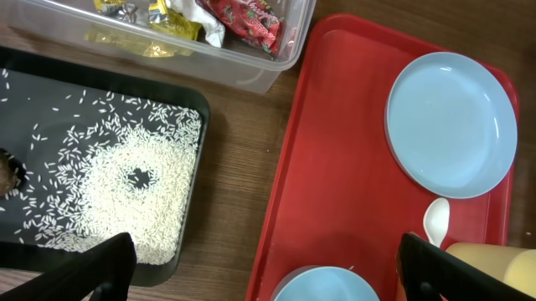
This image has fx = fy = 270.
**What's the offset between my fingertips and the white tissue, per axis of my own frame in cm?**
7.8 cm left / 7.7 cm up / 24.3 cm forward

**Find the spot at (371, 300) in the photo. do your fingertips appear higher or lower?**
higher

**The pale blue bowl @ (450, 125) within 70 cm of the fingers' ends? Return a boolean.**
true

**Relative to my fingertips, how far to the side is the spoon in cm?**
20.5 cm right

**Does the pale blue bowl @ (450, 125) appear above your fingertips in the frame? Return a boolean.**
true

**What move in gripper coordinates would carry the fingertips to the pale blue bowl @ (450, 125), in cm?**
24.0 cm right / 5.3 cm down / 26.2 cm forward

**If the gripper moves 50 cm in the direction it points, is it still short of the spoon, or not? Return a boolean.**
false

